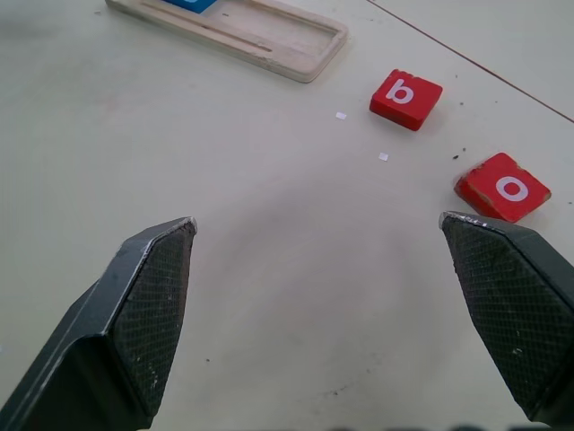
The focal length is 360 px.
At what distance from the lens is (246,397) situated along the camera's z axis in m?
0.12

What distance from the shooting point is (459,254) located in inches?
3.71

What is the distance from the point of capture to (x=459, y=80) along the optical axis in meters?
0.21

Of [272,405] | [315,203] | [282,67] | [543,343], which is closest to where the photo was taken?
[543,343]

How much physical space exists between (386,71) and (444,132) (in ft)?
0.18

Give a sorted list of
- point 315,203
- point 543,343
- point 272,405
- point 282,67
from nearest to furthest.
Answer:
1. point 543,343
2. point 272,405
3. point 315,203
4. point 282,67

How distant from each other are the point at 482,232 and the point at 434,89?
5.47 inches

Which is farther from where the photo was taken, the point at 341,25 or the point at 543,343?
the point at 341,25

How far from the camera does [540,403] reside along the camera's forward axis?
0.210 ft

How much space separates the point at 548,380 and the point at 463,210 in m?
0.11

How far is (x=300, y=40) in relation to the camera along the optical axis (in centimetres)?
23.3

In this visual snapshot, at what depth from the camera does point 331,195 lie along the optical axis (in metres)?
0.17

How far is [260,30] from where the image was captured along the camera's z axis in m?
0.24

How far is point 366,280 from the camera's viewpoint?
0.14 metres

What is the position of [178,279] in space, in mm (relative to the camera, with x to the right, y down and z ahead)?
(-26, 16, 88)

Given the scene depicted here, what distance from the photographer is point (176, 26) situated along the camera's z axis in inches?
9.36

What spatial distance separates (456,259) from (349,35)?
0.19 metres

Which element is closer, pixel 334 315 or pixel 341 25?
pixel 334 315

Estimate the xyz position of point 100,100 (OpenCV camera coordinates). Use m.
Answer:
(-0.106, -0.066, 0.203)

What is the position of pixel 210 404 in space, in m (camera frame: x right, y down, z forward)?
(-0.024, 0.062, 0.115)

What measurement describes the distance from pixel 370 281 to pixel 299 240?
1.36 inches

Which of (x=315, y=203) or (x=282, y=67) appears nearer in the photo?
(x=315, y=203)
